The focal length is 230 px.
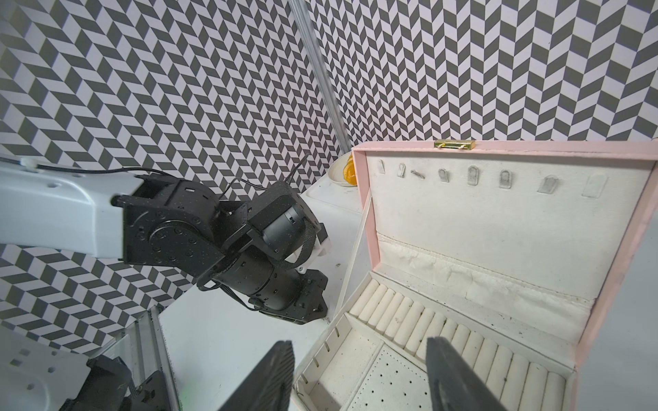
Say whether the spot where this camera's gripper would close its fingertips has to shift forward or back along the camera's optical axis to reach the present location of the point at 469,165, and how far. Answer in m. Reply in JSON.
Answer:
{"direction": "forward", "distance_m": 0.106}

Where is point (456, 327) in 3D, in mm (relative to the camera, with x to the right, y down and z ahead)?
(134, 125, 265)

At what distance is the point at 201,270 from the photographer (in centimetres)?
21.8

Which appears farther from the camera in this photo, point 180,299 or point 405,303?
point 180,299

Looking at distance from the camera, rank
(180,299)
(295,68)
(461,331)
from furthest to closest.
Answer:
(295,68) → (180,299) → (461,331)

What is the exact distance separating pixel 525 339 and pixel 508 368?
3.1cm

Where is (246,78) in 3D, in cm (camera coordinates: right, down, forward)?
(-24.8, -33.2, 61.1)

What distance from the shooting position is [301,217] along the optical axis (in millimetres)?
244

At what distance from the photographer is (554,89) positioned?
0.39m

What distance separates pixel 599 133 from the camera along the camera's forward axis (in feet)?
1.23

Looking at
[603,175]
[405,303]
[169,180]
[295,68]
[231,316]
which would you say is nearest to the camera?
[603,175]

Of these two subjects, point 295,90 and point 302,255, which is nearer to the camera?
point 302,255

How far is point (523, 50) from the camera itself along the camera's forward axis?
38.5 cm

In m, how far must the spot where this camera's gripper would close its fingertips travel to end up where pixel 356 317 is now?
0.23

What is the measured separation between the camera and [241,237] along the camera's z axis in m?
0.23

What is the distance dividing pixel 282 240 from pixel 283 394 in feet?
0.55

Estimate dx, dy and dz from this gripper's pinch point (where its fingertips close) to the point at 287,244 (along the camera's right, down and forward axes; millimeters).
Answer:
(-61, -19, 151)

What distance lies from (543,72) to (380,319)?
1.507 feet

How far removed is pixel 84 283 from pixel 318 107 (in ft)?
2.43

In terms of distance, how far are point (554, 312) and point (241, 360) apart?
437 millimetres

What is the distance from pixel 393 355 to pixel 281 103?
26.38 inches

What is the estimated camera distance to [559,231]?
182 millimetres

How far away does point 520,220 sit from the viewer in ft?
0.65

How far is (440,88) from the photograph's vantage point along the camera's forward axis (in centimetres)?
51.4

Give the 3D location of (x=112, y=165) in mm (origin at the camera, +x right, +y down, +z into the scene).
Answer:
(-483, -91, 486)

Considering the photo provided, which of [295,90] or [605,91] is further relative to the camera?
[295,90]

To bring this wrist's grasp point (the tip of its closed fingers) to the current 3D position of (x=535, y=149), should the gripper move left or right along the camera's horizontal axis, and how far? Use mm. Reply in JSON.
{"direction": "right", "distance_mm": 132}
